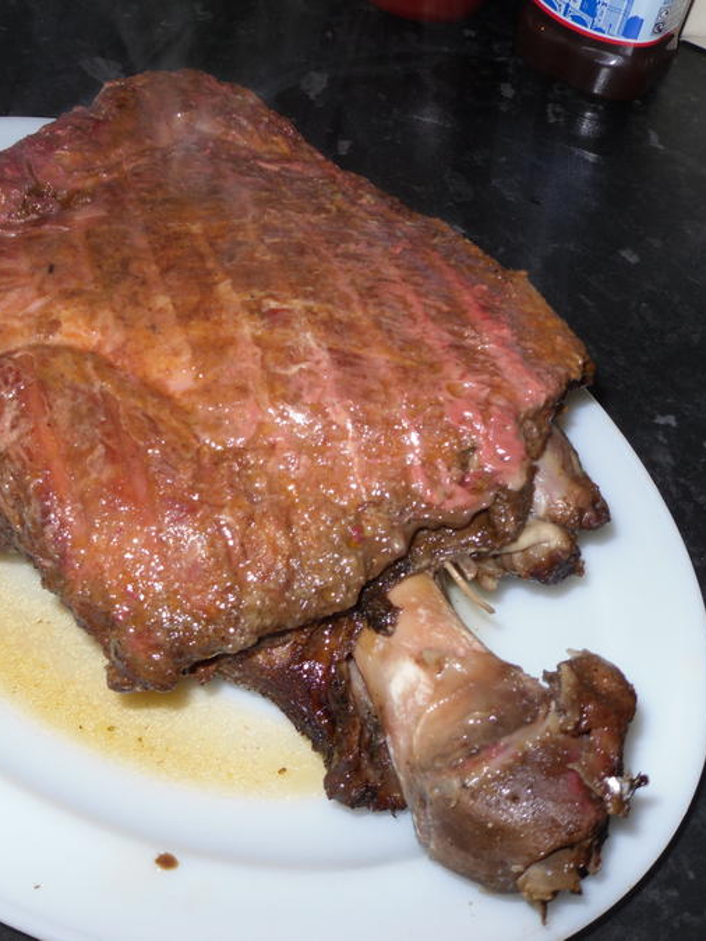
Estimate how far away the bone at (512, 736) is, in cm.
34.0
